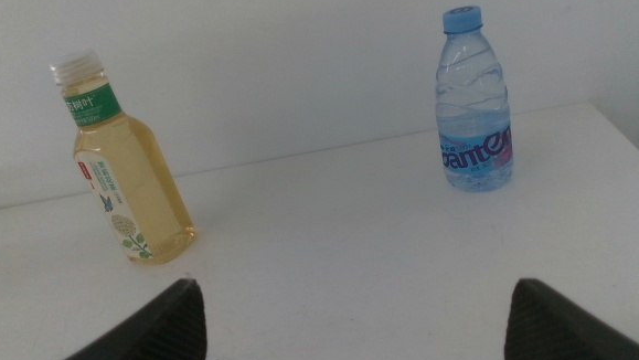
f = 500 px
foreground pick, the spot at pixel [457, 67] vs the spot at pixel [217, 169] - the spot at pixel [457, 67]
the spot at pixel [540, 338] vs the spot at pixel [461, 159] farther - the spot at pixel [461, 159]
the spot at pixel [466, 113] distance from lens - 44 cm
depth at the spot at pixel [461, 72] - 43 cm
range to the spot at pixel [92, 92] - 43 cm
